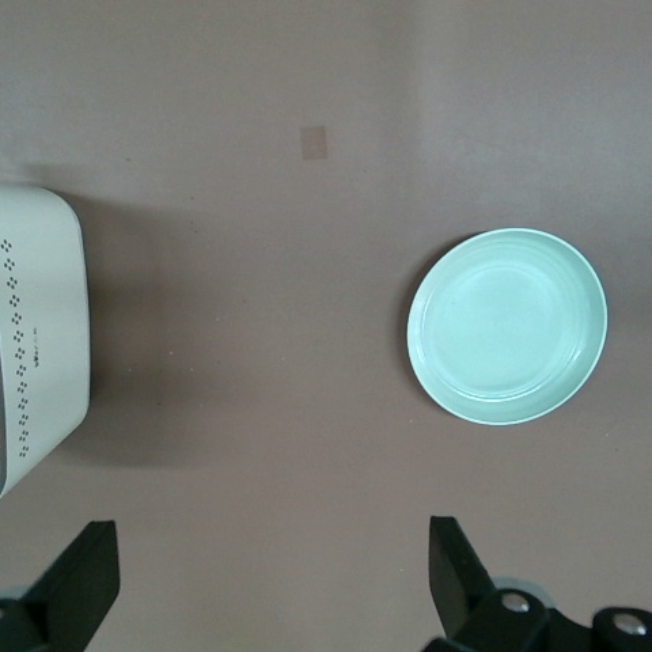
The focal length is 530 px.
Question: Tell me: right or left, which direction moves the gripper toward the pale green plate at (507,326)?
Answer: right

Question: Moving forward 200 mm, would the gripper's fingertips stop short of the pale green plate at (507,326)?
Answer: yes

